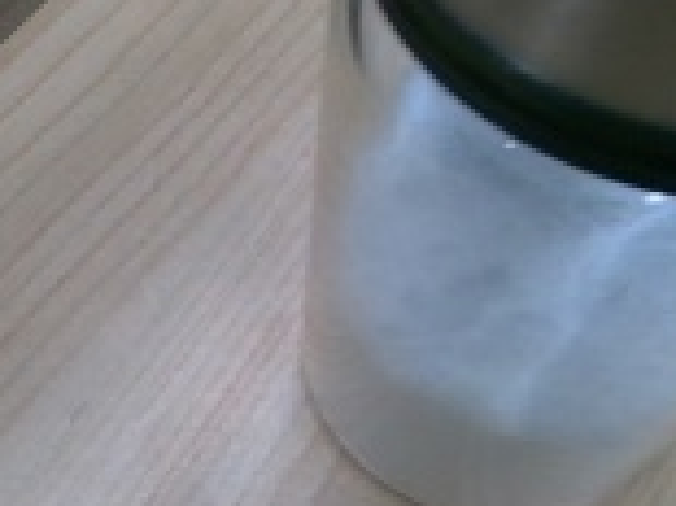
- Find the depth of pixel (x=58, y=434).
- 139 millimetres.
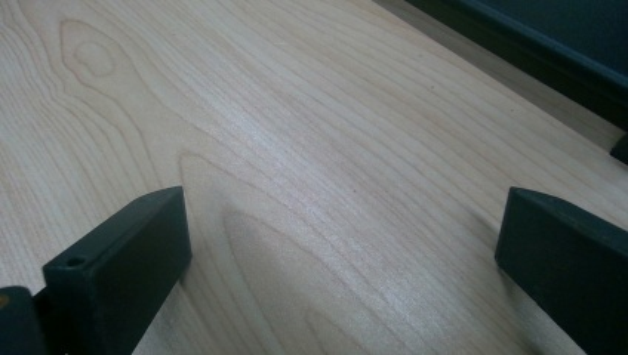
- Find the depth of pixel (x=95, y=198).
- 111 millimetres.
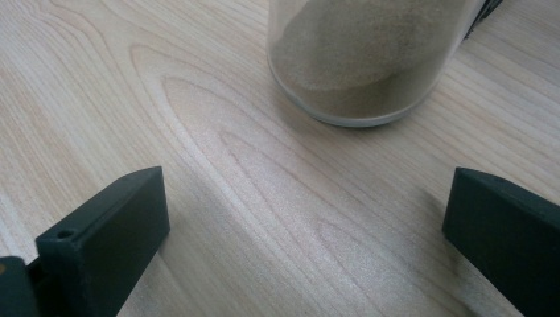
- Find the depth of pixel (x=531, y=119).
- 128 millimetres.
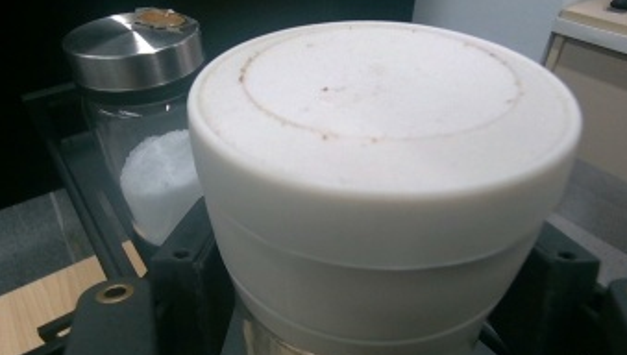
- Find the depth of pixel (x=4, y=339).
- 464 millimetres.
